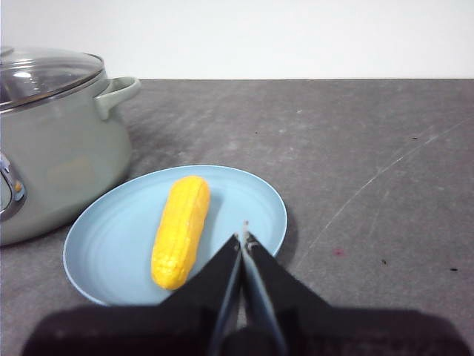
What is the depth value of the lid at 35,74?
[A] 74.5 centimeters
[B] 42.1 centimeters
B
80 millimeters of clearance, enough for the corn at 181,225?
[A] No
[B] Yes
B
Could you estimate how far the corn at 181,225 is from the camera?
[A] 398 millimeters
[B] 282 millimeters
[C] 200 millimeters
B
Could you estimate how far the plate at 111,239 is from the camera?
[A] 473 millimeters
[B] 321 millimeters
B
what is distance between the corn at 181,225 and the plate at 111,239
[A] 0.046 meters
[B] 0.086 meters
B
